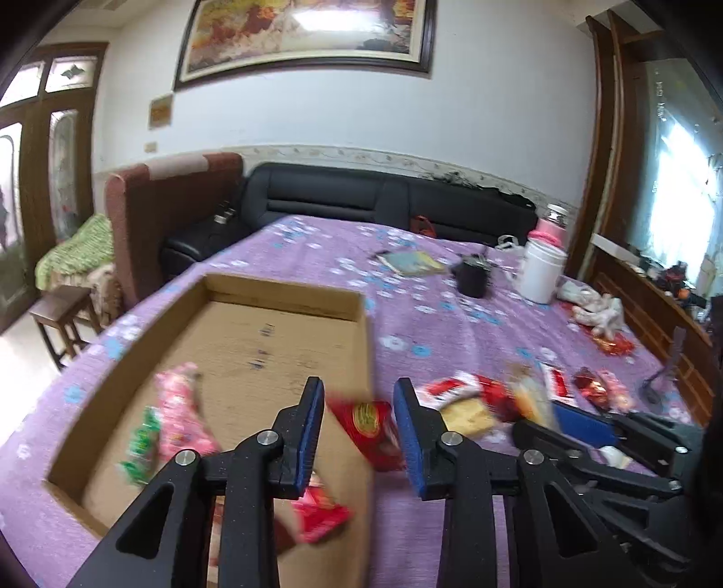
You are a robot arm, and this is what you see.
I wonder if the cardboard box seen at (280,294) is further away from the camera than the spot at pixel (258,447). Yes.
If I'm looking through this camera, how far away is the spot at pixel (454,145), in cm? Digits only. 138.5
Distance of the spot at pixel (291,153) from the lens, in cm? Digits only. 154.4
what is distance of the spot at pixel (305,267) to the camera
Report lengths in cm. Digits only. 44.4
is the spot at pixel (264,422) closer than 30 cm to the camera Yes.
